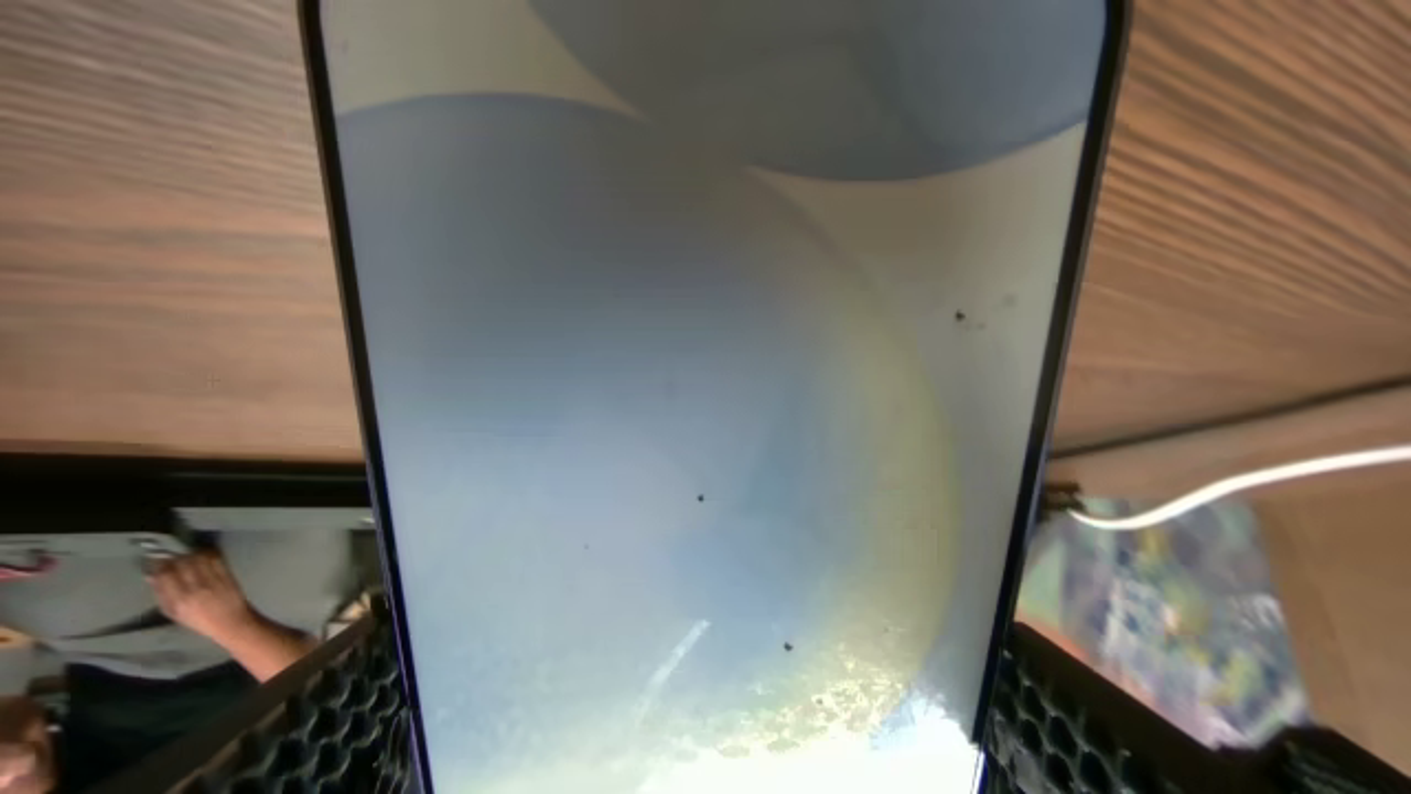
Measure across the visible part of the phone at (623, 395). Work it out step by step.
Real size ≈ 7.3 cm
Opposite edges: (358, 395), (1054, 395)
Size in pixels = 1054 − 358 = 696 px
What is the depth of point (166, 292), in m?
0.147
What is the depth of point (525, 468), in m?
0.078
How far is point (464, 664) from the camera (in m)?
0.088
